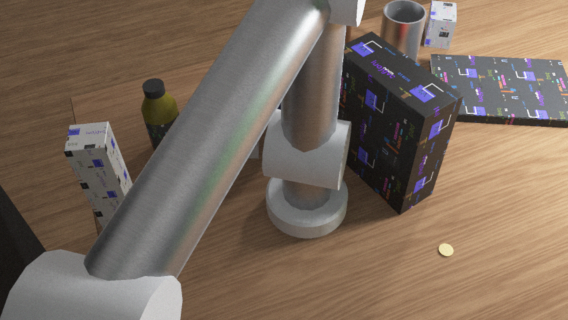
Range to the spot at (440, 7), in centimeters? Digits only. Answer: 95.1
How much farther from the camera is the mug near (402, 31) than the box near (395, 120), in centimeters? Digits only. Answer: 23.3
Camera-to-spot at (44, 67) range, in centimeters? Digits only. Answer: 205.8
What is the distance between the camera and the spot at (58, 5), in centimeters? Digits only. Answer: 235.5
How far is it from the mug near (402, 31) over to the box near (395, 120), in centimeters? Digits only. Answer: 29.3
